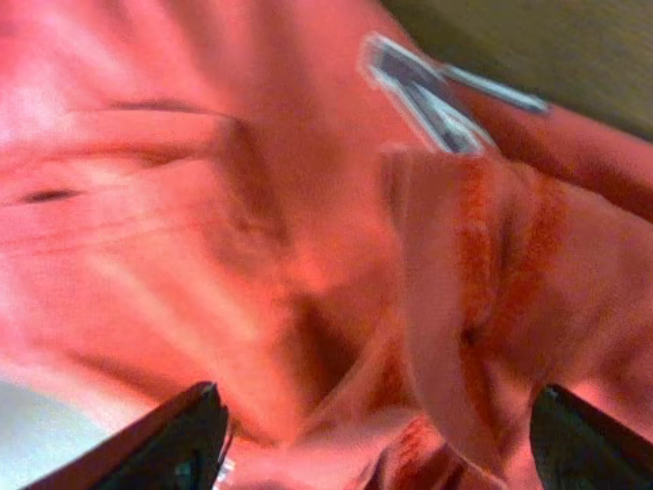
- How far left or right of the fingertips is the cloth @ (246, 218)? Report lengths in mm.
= left by 39
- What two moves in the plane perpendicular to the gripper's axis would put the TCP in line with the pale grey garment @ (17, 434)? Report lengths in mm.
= left by 170, down by 96
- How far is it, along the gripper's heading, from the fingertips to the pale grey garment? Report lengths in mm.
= 77
